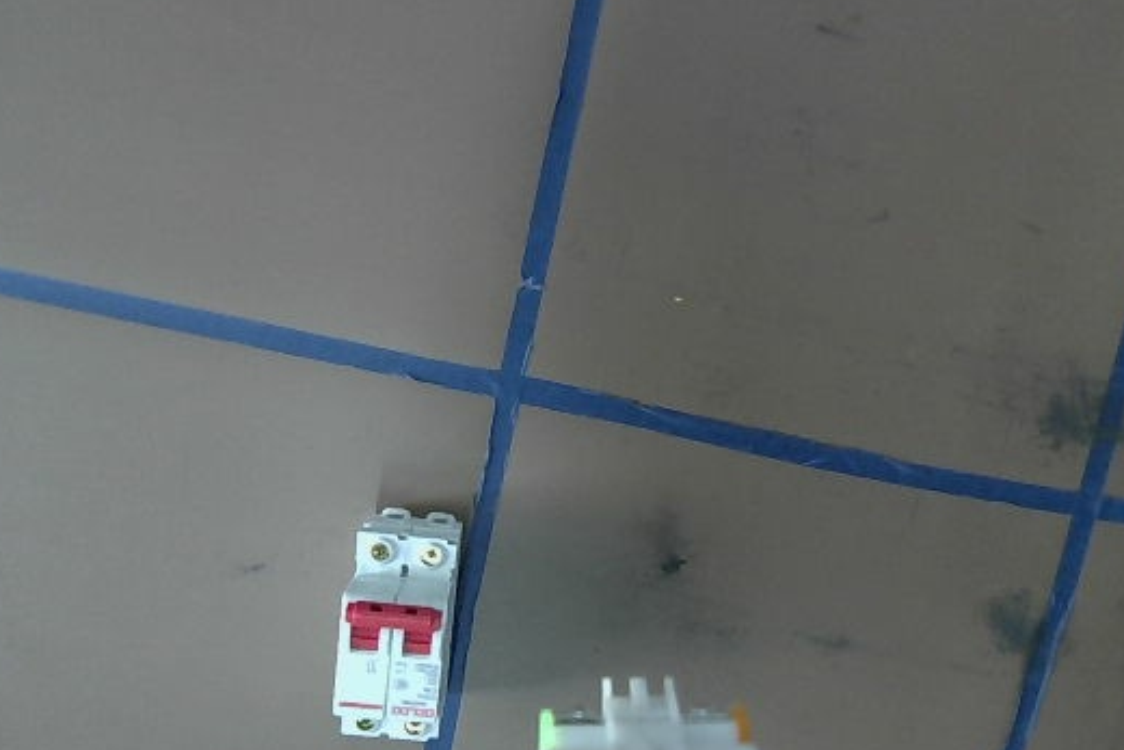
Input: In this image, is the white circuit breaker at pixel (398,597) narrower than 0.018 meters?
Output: nope
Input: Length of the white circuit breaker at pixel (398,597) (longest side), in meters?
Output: 0.084
